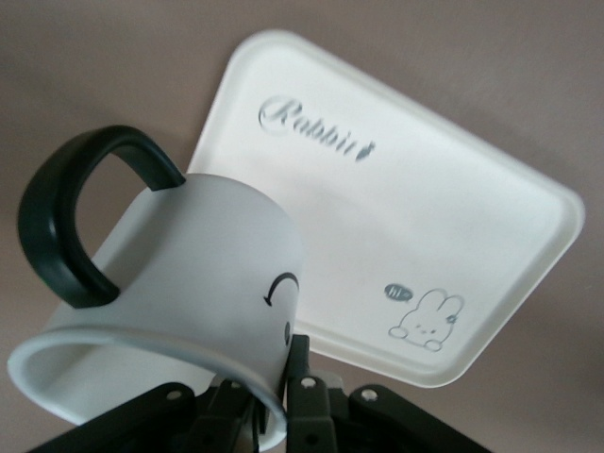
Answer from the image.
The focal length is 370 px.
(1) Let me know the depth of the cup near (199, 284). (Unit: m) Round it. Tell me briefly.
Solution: That's 0.12 meters.
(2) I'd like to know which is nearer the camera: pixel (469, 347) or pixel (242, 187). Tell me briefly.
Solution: Pixel (242, 187) is closer.
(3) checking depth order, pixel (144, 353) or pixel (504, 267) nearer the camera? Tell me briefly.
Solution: I'd say pixel (144, 353).
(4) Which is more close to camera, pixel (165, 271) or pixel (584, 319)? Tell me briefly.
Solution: Going with pixel (165, 271).
